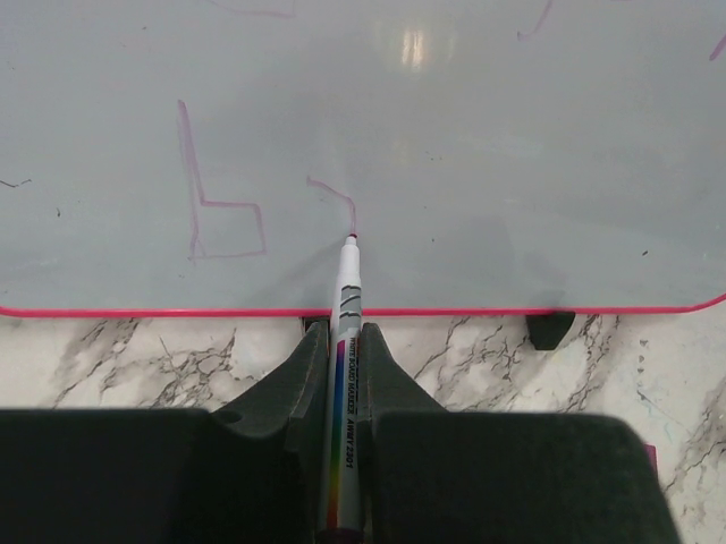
- Which of point (401, 275) or point (668, 365) is the shorter distance from the camera?
- Point (401, 275) is in front.
- How far is point (55, 98) from where the picture was taken (cm)? No need to be exact.
- I'd estimate 14 centimeters.
- Which is closer: point (504, 305), point (77, 214)?
- Point (77, 214) is in front.
- Let me know whether point (655, 371) is farther from the camera than 20 centimeters. Reply YES or NO.
- YES
- Find the distance between point (77, 214) and point (55, 98). Use cm. No need to be exact.
- Roughly 5 centimeters in a straight line.
- Find the real distance, not the image one, between point (668, 365) and point (655, 371). Use cm. No need to be exact.
- The distance is about 1 centimeter.
- So how far away from us is point (483, 163) in this picture (cm)? No need to be exact.
- Roughly 18 centimeters from the viewpoint.
- Estimate the real-world distance between point (401, 275) and point (483, 163). Use cm. No need to be exact.
- Estimated: 7 centimeters.
